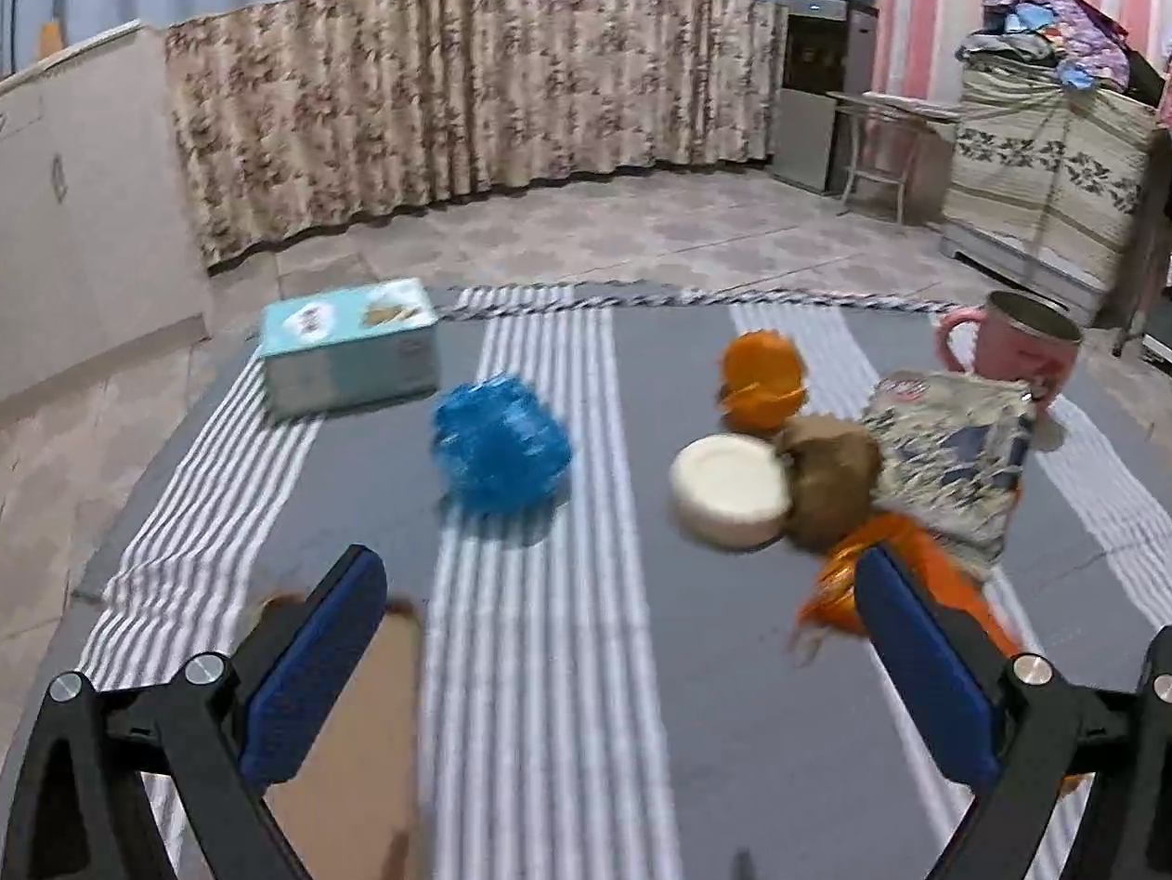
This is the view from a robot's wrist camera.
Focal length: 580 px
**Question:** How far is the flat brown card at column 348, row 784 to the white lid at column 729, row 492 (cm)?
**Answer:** 19.7 cm

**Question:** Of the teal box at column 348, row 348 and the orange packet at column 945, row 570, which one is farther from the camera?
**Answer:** the teal box

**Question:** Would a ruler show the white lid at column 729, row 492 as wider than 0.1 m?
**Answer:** no

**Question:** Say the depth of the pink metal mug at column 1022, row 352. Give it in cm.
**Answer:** 29.3 cm

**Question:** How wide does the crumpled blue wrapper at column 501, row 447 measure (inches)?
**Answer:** 2.2 in

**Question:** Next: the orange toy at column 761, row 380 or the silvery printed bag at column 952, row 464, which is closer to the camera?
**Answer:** the silvery printed bag

